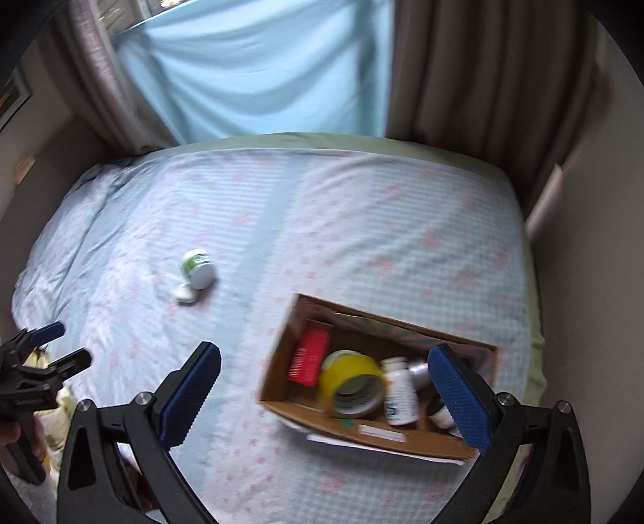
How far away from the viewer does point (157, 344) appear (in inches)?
17.82

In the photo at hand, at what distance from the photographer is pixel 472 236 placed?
1.506 feet

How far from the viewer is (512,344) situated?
1.136ft

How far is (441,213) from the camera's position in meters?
0.494

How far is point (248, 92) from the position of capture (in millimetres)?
770

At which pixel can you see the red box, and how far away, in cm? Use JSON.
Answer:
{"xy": [309, 360], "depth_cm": 36.8}

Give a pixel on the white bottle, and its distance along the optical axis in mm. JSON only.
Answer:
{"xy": [399, 397], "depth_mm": 318}

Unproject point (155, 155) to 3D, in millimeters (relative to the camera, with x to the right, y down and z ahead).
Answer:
(-749, -537, 824)

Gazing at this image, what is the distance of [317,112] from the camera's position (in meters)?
0.821

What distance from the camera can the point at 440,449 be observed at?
24.2cm

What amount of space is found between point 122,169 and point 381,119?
1165mm

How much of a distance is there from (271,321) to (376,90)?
0.836 m

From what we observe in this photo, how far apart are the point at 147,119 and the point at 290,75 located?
0.741 meters

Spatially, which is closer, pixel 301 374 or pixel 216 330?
pixel 301 374

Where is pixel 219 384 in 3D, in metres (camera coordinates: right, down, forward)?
(-0.194, 0.208, 0.406)

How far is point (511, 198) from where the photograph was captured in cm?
48.3

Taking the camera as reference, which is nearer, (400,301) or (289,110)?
(400,301)

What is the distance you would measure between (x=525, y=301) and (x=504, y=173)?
41.9cm

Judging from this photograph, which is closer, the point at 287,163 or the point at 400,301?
the point at 400,301
